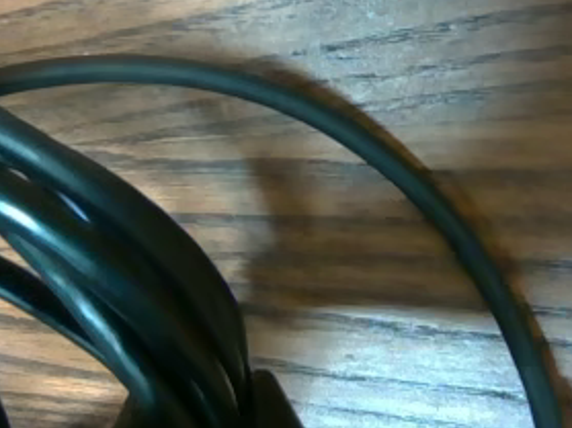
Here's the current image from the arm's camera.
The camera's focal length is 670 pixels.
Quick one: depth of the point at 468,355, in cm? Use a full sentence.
In camera coordinates, the point at 468,355 has a depth of 10.8 cm.
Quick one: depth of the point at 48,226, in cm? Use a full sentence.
In camera coordinates, the point at 48,226 has a depth of 7.7 cm.
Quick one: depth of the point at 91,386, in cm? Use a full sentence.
In camera coordinates, the point at 91,386 has a depth of 13.3 cm.
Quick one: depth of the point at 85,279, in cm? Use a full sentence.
In camera coordinates, the point at 85,279 has a depth of 7.8 cm.
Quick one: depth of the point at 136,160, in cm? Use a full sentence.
In camera coordinates, the point at 136,160 has a depth of 11.3 cm.
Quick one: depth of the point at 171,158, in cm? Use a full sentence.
In camera coordinates, the point at 171,158 has a depth of 11.1 cm.
